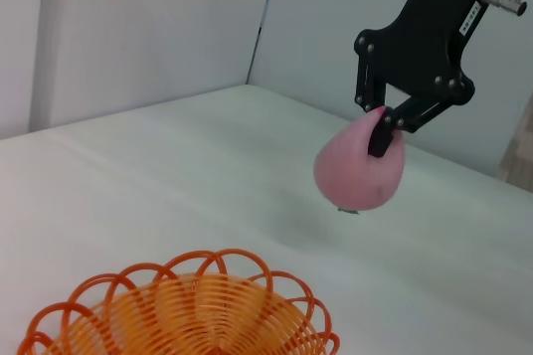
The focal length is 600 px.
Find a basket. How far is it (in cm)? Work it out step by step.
Location: (174, 349)
Edge pixels: (26, 334), (334, 334)
Apparent size = 334 − 26 = 308 px
Physical size ≈ 15.9 cm
Distance = focal length × physical size ÷ apparent size = 600 × 15.9 ÷ 308 = 31.0 cm
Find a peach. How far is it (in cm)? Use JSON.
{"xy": [360, 175], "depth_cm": 42.3}
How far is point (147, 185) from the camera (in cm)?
52.3
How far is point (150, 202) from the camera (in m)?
0.497
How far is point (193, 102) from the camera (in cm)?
76.8
